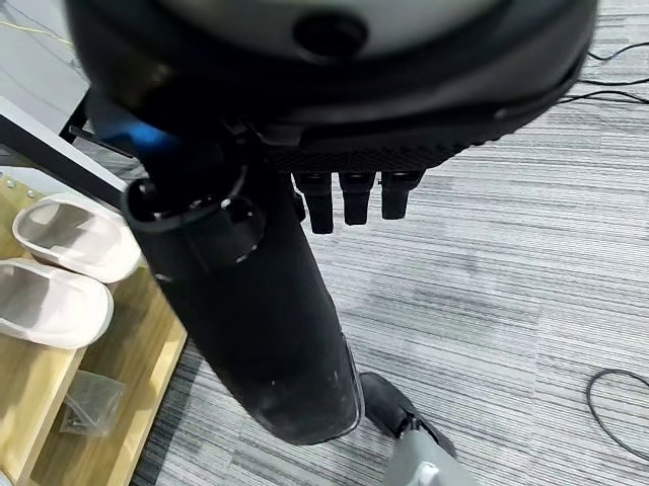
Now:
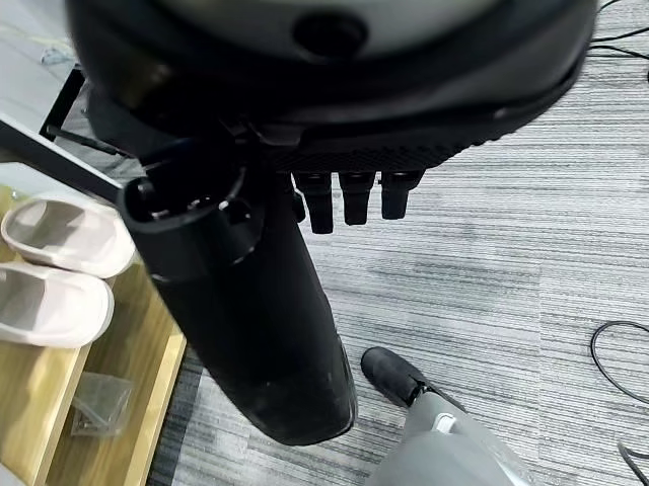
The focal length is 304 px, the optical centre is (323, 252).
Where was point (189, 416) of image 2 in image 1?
[176, 424]
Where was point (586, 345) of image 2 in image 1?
[581, 392]
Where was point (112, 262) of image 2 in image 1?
[115, 268]
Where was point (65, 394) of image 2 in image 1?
[56, 393]
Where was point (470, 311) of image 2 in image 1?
[466, 345]
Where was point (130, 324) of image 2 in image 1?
[128, 326]
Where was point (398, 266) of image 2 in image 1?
[397, 292]
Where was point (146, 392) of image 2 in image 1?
[136, 396]
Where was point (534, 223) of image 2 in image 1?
[537, 261]
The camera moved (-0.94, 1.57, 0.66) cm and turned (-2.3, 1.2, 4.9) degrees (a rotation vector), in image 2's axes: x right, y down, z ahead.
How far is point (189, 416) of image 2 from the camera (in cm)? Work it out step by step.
Match in image 1: (176, 424)
Lens distortion: small
Without the rotation = (176, 424) rotated by (2.3, -1.2, -4.9) degrees = (186, 422)
Disparity in y = 422 - 416 = 6 px, too small to triangulate
Estimated depth ~ 62.7 cm
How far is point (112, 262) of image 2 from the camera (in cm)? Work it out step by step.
Match in image 1: (115, 268)
Lens distortion: small
Without the rotation = (115, 268) rotated by (2.3, -1.2, -4.9) degrees = (108, 274)
Disparity in y = 274 - 262 = 12 px
Pixels from centre = 274 - 252 = 22 px
Depth = (focal length * move down - pixels from centre * move ahead) / disparity = (304 * 1.57 - 22 * 0.66) / 12 = (477.28 - 14.52) / 12 = 462.76 / 12 = 38.6 cm
